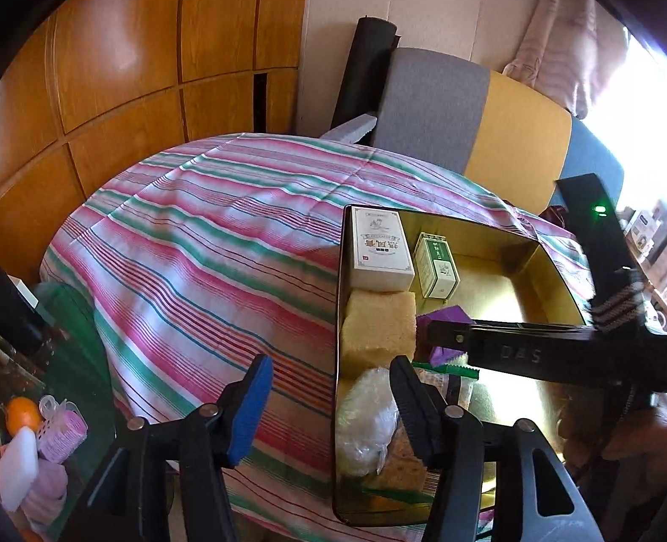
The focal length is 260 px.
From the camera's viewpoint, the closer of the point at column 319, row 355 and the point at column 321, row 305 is the point at column 319, row 355.
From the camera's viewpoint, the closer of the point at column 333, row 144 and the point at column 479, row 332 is the point at column 479, row 332.
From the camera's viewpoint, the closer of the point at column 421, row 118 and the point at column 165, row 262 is the point at column 165, row 262.
